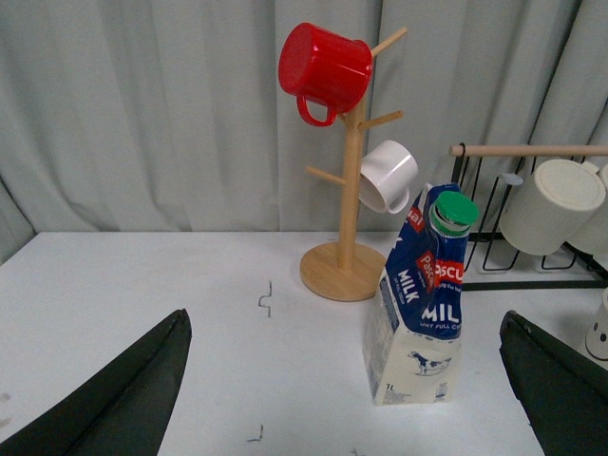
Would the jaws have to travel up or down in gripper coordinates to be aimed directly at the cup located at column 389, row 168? down
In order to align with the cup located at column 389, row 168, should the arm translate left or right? right
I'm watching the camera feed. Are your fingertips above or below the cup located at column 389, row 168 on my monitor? below
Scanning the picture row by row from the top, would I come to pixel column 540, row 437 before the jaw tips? no
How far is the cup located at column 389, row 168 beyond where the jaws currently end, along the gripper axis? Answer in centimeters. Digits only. 37
